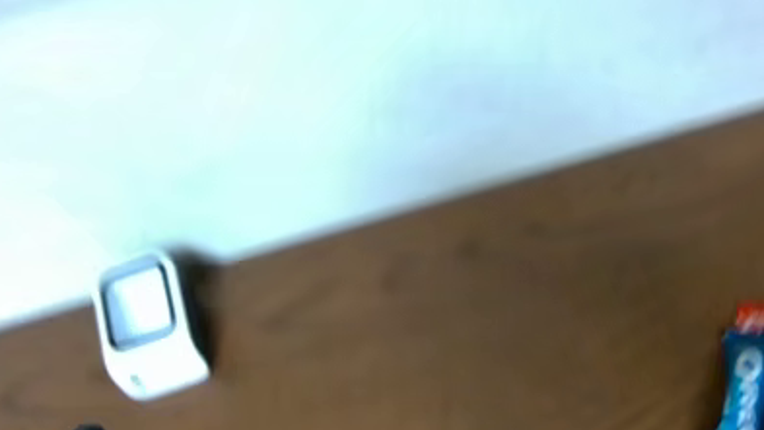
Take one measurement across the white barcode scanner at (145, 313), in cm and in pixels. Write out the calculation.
Real span ≈ 14.1 cm
Edges: (128, 262), (171, 391)
Span in pixels = √((171 − 128)² + (391 − 262)²) = 136 px
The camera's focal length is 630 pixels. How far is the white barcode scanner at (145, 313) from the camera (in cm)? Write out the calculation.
Depth = focal length × real span / span in pixels = 630 × 14.1 / 136 = 65.3 cm
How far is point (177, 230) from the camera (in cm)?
68.8
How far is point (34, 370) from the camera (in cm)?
71.0
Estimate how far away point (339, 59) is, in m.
0.569
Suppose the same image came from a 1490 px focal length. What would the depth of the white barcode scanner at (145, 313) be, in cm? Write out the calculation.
Depth = focal length × real span / span in pixels = 1490 × 14.1 / 136 = 154.5 cm
